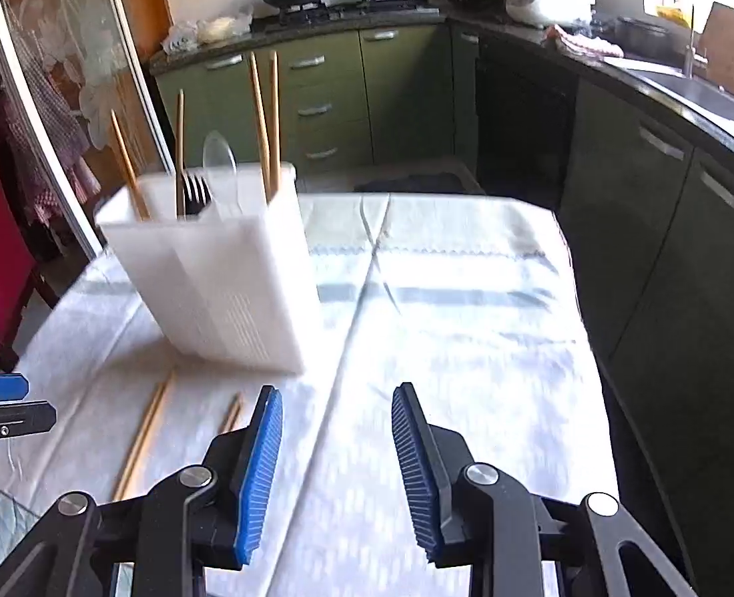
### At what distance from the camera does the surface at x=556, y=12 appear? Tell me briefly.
The z-distance from the camera to the surface at x=556, y=12 is 104.7 centimeters.

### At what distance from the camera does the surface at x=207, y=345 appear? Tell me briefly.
The z-distance from the camera to the surface at x=207, y=345 is 32.3 centimeters.

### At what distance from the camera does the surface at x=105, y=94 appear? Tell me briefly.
The z-distance from the camera to the surface at x=105, y=94 is 102.4 centimeters.

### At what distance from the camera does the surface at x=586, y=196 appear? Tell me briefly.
The z-distance from the camera to the surface at x=586, y=196 is 94.3 centimeters.

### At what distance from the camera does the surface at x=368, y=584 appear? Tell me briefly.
The z-distance from the camera to the surface at x=368, y=584 is 21.0 centimeters.

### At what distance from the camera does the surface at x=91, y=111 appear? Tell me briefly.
The z-distance from the camera to the surface at x=91, y=111 is 93.2 centimeters.

